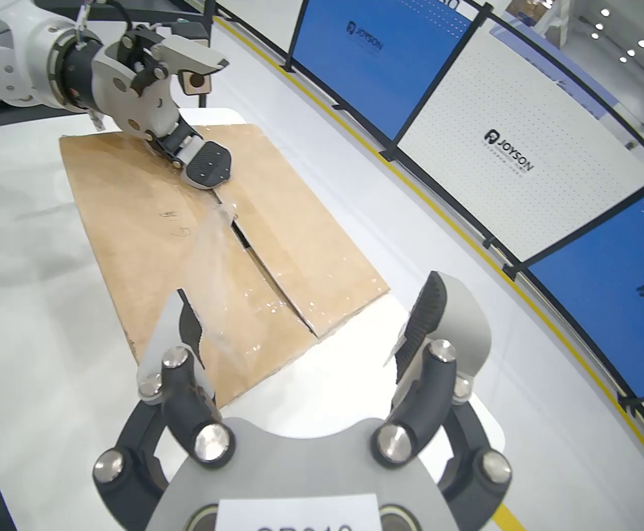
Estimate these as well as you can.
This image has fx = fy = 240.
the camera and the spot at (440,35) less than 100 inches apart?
yes

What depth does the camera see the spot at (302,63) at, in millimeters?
2382 millimeters.

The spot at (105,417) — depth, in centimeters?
Maybe 24.5 centimeters.

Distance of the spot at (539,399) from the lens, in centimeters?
I'd estimate 140.9 centimeters.

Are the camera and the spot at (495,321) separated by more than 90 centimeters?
yes

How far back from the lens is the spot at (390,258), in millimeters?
That's 1532 millimeters.

